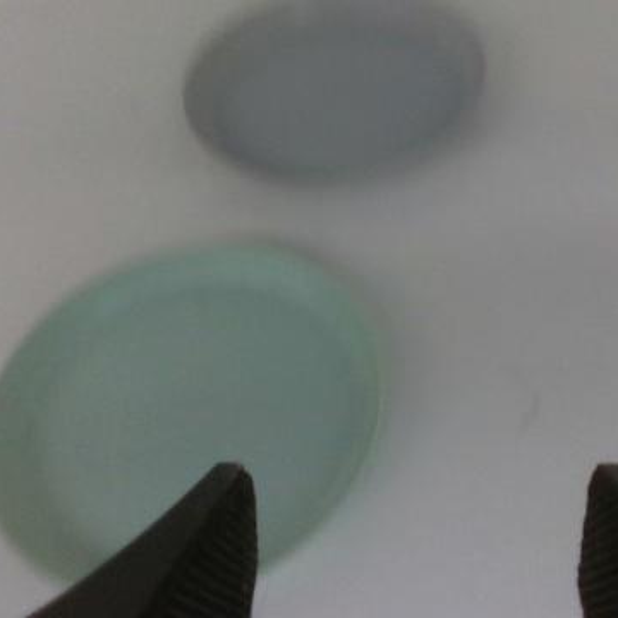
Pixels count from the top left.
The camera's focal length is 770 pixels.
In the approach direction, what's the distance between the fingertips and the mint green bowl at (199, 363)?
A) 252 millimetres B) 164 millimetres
A
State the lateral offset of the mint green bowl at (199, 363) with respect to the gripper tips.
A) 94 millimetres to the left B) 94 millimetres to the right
A
